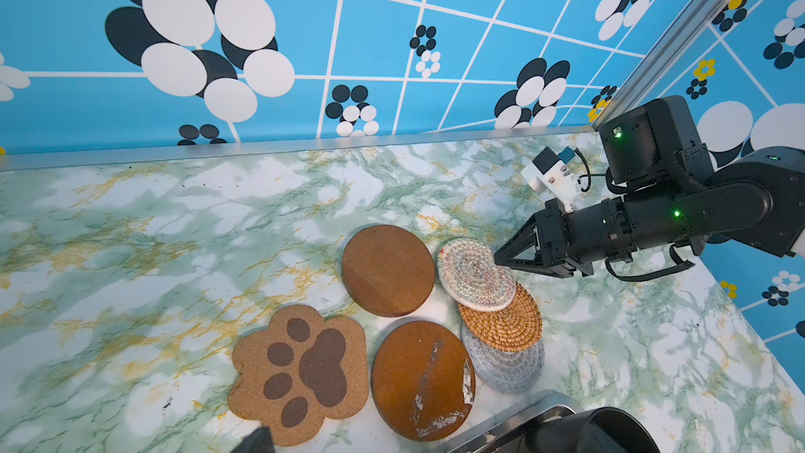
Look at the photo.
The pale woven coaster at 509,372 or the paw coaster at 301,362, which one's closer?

paw coaster

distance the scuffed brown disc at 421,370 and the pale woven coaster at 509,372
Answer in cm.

10.8

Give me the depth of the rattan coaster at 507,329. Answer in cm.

38.3

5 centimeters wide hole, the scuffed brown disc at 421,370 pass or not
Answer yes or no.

no

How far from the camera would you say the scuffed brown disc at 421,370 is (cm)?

33.6

